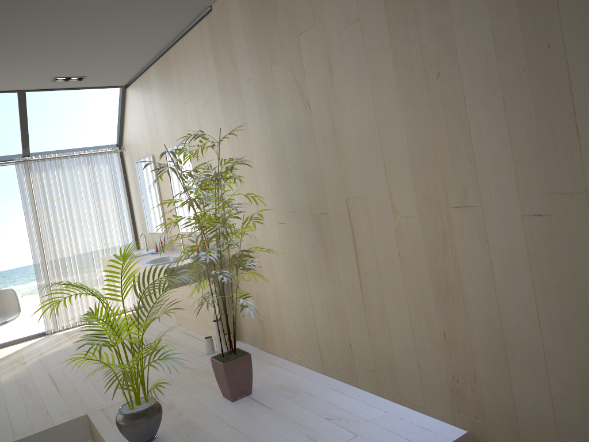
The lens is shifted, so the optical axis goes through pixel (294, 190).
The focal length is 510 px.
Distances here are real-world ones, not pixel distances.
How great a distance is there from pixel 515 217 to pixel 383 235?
80 centimetres

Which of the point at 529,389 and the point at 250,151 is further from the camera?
the point at 250,151

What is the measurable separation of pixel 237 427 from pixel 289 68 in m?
2.15

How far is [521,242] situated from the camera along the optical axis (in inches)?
80.6

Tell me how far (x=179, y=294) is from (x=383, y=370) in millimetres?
2882

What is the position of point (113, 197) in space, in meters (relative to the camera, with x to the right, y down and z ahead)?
(-2.29, 0.08, 6.43)

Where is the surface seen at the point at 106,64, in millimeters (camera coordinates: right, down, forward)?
(-1866, -1244, 5044)

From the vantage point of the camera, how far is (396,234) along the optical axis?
2641 millimetres

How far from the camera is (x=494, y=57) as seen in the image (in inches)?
79.6

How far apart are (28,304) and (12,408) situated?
12.6 metres

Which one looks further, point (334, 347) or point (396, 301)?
point (334, 347)

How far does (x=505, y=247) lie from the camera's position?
2.11 meters

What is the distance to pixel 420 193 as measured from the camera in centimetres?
246

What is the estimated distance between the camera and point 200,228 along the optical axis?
3130 millimetres

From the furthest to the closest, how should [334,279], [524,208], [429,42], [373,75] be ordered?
[334,279] > [373,75] > [429,42] > [524,208]

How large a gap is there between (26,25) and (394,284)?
3.16m

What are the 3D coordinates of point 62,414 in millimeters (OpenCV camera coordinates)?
(-1593, 1542, 3503)

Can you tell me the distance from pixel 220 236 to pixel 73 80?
3.18m

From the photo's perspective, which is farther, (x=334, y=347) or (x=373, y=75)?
(x=334, y=347)

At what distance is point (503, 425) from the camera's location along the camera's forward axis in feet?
7.42

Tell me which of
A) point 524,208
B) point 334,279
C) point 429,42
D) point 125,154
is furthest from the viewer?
point 125,154

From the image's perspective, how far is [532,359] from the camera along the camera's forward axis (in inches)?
82.3

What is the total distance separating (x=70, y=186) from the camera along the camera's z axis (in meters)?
6.19
